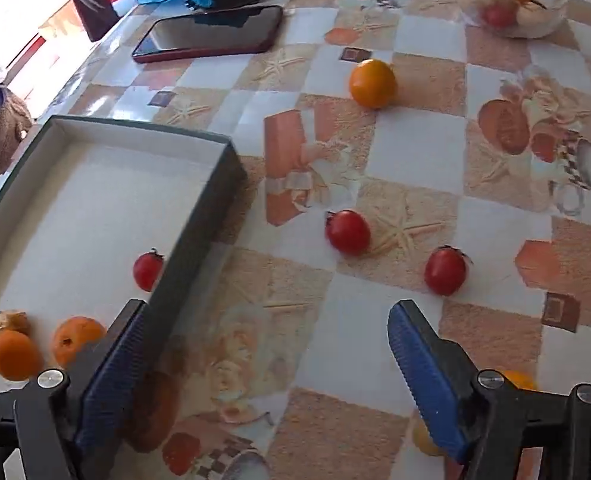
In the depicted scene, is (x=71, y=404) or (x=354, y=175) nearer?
(x=71, y=404)

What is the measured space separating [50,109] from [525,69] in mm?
478

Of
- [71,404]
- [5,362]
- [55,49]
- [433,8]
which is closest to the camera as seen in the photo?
[71,404]

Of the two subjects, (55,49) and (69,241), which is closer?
(69,241)

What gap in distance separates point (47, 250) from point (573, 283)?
0.37 m

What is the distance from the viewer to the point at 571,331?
6.25 inches

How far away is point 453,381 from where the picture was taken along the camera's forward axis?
7.7cm

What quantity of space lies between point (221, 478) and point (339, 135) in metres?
0.22

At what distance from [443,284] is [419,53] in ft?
0.66

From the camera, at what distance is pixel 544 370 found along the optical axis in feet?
0.51

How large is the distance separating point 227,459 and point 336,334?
0.292ft

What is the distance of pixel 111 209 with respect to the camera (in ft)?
0.82

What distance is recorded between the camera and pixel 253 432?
0.17m

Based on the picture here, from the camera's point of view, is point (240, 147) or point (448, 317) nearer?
point (448, 317)

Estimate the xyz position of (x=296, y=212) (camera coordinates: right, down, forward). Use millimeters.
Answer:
(0, -17, 222)

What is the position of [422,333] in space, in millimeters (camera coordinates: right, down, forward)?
(36, 27, 98)

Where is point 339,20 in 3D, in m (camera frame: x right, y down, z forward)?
(0.045, -0.205, 0.300)

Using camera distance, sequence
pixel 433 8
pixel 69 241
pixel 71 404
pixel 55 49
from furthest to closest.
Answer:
pixel 55 49, pixel 433 8, pixel 69 241, pixel 71 404

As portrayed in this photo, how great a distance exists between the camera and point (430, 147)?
22.4 cm

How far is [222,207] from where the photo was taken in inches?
9.08

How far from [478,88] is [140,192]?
267 millimetres

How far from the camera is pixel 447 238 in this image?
19.7cm

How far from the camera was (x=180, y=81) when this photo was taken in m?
0.30
